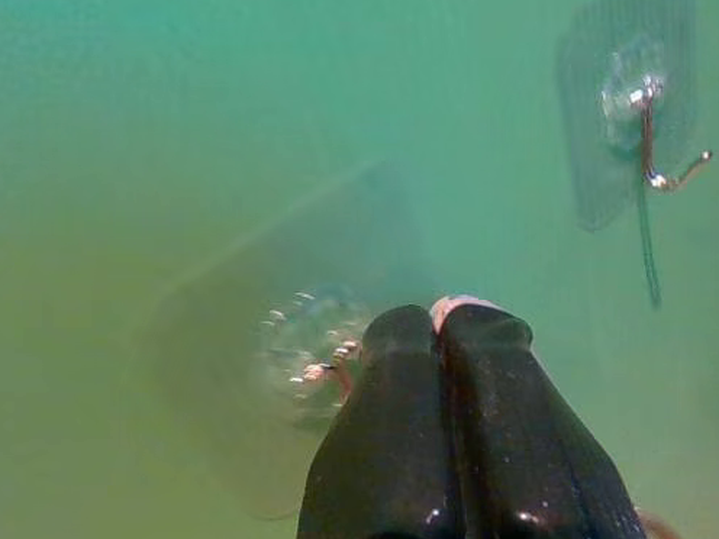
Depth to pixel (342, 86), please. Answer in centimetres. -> 12.2cm.
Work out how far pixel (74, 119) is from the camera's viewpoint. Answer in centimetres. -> 10.2cm.
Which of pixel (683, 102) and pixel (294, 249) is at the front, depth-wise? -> Pixel (294, 249).
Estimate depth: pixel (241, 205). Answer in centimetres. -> 11.8cm.
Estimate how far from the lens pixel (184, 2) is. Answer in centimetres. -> 10.4cm.
